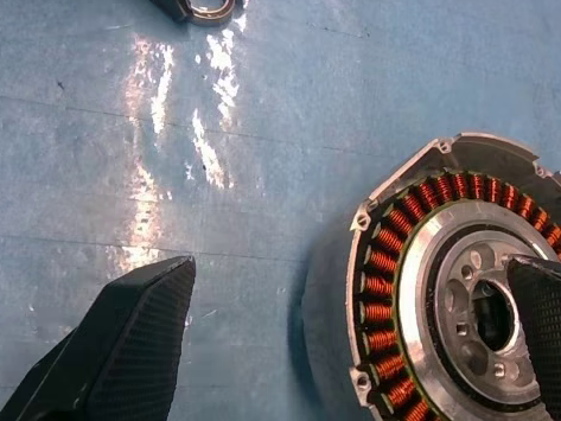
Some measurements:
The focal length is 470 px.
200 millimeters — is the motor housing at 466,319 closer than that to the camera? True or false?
True.
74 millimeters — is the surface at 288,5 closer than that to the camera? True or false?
False.
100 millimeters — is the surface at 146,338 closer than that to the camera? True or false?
True.
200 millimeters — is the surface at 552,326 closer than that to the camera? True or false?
True.
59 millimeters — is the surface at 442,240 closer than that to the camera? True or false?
False.
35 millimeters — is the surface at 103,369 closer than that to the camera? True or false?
False.
